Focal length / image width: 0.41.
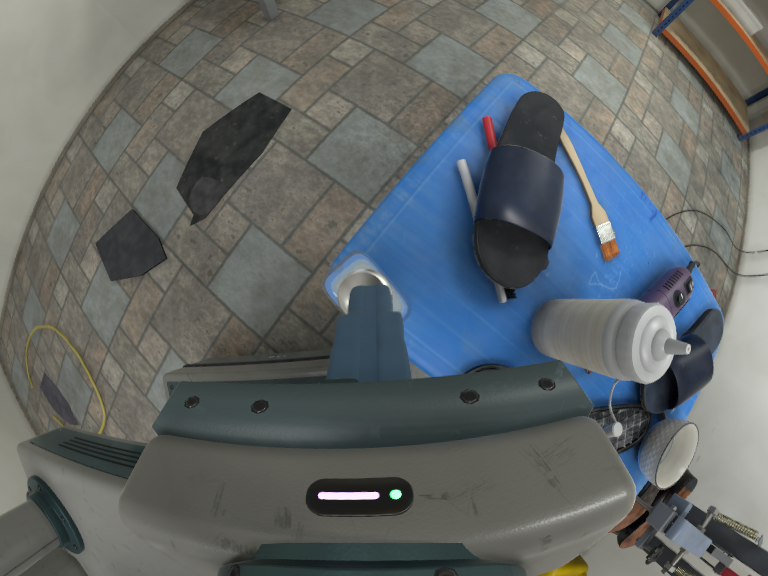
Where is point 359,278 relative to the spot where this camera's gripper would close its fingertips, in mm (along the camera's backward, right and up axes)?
(-48, -10, 14)

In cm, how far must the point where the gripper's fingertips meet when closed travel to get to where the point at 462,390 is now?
9.8

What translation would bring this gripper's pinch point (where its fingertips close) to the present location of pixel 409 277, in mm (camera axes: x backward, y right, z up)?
(-156, 33, 18)

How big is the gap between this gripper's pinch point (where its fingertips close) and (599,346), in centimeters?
17.6

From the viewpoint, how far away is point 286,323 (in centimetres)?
81.3

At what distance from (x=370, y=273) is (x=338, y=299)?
28 mm

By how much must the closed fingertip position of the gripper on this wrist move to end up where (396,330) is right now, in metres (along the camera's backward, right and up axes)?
(0.045, 0.011, -0.009)

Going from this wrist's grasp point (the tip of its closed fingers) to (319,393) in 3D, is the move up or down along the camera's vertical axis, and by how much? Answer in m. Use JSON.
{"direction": "down", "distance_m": 0.019}

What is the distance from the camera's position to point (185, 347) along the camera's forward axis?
0.807 metres

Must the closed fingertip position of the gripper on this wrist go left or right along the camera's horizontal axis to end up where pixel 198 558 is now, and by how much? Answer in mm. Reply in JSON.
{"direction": "left", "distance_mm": 30}

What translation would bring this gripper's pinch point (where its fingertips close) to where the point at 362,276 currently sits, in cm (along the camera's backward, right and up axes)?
(-4.8, -0.8, 1.5)

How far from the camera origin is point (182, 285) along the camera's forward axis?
0.813m

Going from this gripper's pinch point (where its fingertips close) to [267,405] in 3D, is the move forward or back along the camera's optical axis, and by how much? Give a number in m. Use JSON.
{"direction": "back", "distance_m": 0.095}

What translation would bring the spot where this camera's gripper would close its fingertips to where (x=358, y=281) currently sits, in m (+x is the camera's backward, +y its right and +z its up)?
(-0.049, -0.011, 0.012)

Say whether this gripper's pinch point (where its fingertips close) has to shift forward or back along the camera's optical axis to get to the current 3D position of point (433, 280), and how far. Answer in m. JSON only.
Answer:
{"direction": "forward", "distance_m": 0.156}

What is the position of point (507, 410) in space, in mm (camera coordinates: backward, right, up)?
(-63, 28, -28)

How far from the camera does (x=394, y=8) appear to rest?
854 millimetres

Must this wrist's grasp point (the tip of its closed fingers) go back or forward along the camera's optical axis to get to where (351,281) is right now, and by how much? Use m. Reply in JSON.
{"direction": "forward", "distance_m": 0.048}
